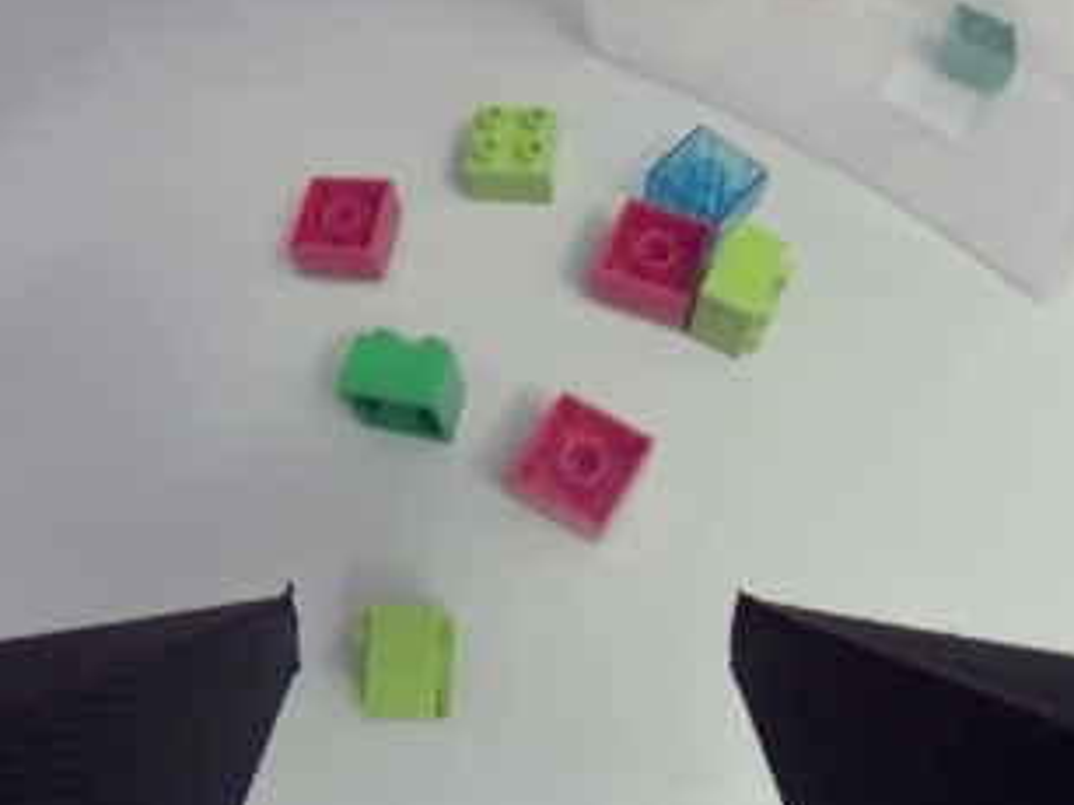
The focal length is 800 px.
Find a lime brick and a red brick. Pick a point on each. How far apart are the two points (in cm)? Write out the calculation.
Lime brick: at (411, 663), depth ≈ 20.3 cm
Red brick: at (585, 460), depth ≈ 23.7 cm
Gap in the image plane ≈ 7.1 cm
Depth gap = 23.7 − 20.3 = 3.4 cm
Total distance = √(gap in the image plane² + depth gap²) = √(7.1² + 3.4²) = 7.9 cm
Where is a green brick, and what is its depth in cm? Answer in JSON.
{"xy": [400, 376], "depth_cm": 23.4}
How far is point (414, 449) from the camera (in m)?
0.26
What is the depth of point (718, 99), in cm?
30.0
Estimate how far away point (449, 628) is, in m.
0.22
